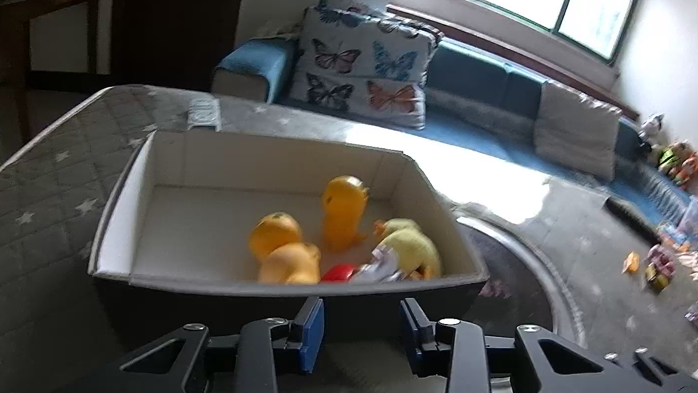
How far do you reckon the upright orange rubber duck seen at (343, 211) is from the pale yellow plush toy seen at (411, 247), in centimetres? 6.6 centimetres
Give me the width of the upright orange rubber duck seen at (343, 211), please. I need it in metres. Looks like 0.034 metres.
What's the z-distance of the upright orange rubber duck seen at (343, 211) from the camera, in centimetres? Maybe 31.3 centimetres.
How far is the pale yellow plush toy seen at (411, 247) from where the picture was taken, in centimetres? The camera is 29.3 centimetres from the pale yellow plush toy seen at (411, 247).
